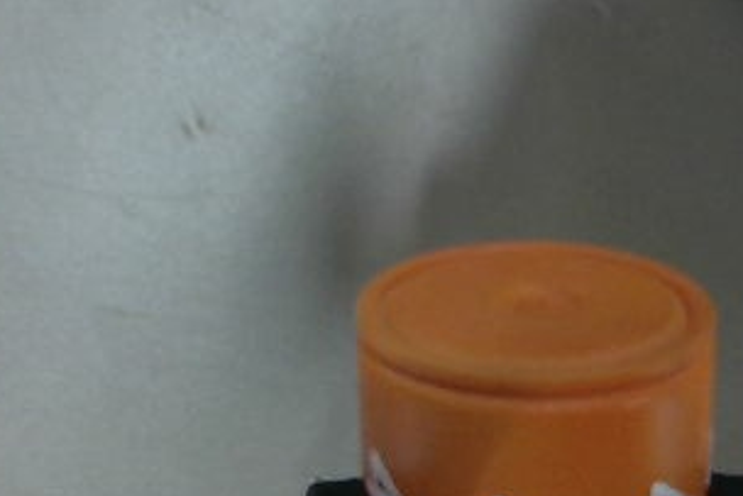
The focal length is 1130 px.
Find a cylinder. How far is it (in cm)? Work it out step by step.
Pixel: (536, 377)
Endpoints: (365, 481), (707, 481)
Span in the image = 707 - 365 = 342 px
True span ≈ 4.2 cm
Distance = focal length * true span / span in the image = 1130 * 4.2 / 342 = 13.9 cm
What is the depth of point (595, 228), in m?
0.199
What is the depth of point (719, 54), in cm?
19.0
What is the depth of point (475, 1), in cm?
18.9
